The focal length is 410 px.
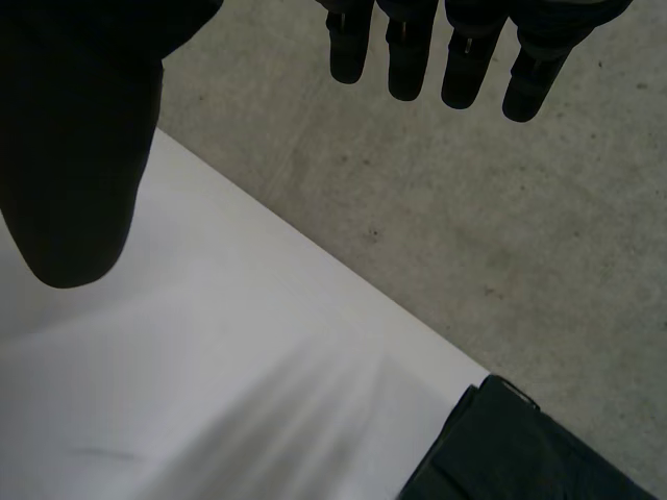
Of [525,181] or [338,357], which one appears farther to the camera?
[525,181]

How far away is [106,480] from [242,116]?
641 millimetres

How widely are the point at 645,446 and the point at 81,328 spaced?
74.1 cm

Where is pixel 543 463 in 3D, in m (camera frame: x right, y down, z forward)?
(0.178, 0.180, 0.338)

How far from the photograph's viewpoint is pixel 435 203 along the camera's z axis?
64.8 centimetres

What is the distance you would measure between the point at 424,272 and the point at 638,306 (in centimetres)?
29.8

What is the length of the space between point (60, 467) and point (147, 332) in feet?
0.409

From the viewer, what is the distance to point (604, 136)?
1.807 ft

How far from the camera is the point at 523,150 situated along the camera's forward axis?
1.935 ft

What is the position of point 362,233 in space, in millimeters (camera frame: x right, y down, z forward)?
(55, -22, 701)

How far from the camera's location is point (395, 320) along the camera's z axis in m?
0.630

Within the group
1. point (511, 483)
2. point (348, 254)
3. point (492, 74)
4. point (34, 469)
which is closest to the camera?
point (34, 469)

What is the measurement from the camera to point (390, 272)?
693 millimetres

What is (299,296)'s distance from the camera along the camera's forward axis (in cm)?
53.0

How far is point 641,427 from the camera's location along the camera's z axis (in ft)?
1.934

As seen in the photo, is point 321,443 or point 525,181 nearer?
point 321,443

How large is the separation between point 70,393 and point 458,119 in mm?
581

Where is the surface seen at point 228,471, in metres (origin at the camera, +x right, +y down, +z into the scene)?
(-0.068, 0.150, 0.273)

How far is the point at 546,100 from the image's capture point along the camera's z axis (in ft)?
1.871

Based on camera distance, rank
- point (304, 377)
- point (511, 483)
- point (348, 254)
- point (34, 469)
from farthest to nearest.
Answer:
1. point (348, 254)
2. point (304, 377)
3. point (511, 483)
4. point (34, 469)

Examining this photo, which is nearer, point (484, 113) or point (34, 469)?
point (34, 469)

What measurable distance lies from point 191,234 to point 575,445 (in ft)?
1.552

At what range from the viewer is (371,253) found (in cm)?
70.0
